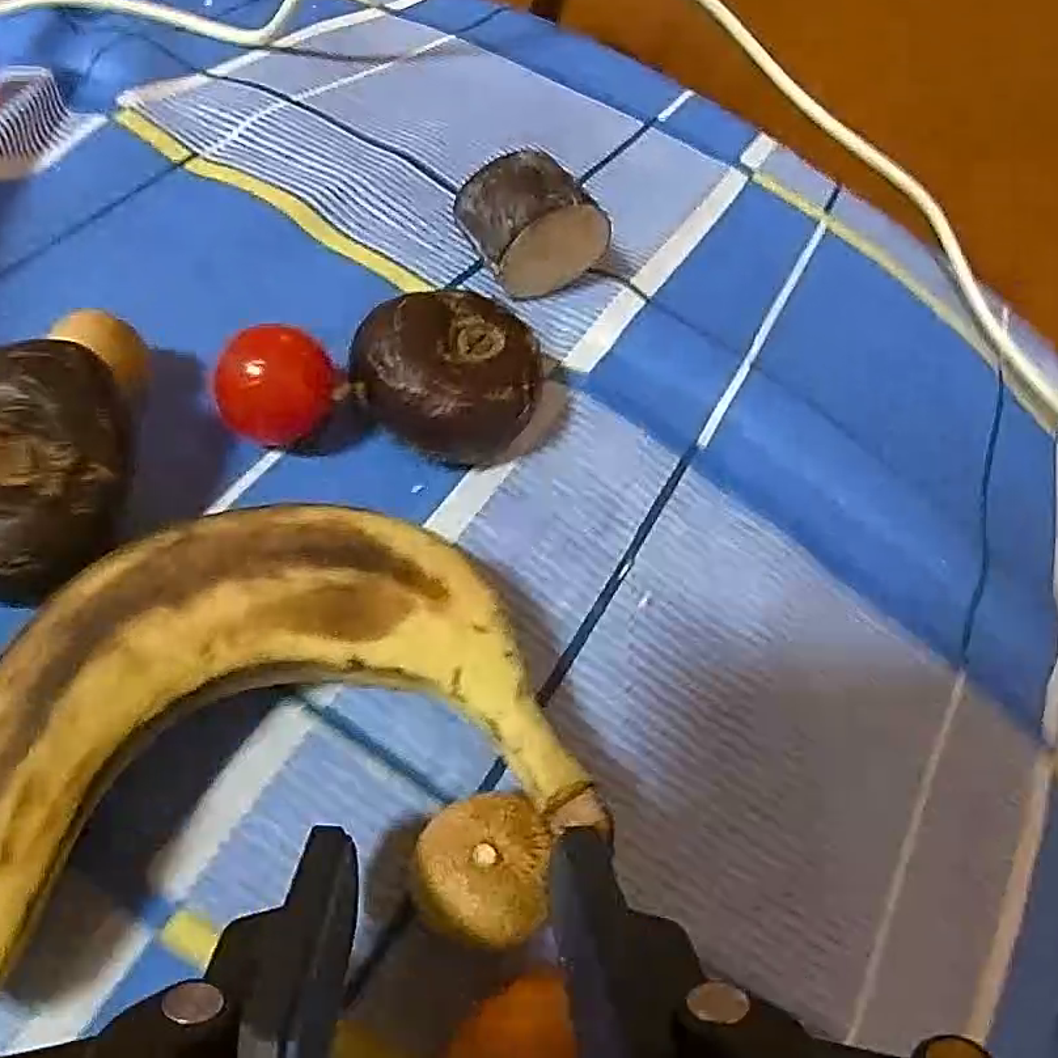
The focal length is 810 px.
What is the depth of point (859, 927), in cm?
15.2
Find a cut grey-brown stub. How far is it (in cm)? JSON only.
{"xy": [536, 224], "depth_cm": 18.4}
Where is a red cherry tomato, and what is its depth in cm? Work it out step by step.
Position in the image: (274, 381)
Edges: (240, 438), (308, 332)
Size in the image = √((308 - 240)² + (438 - 332)²) = 126 px
True size ≈ 2.6 cm
Depth = focal length × true size / size in the image = 810 × 2.6 / 126 = 16.7 cm
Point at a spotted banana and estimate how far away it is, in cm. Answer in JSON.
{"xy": [208, 610], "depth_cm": 12.6}
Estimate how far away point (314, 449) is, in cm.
17.3
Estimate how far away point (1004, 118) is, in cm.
23.5
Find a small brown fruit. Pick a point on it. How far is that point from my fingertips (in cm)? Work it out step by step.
Where the fingertips would meet: pixel (459, 857), depth ≈ 12.9 cm
Small brown fruit: pixel (483, 875), depth ≈ 12.6 cm
Forward = object depth - fingertip depth = 12.6 - 12.9 = -0.3 cm
Right of the fingertips ≈ 0.4 cm
Down from the fingertips ≈ 0.2 cm
Straight-line distance = √(forward² + right² + down²) = √((-0.3)² + 0.4² + 0.2²) = 0.5 cm
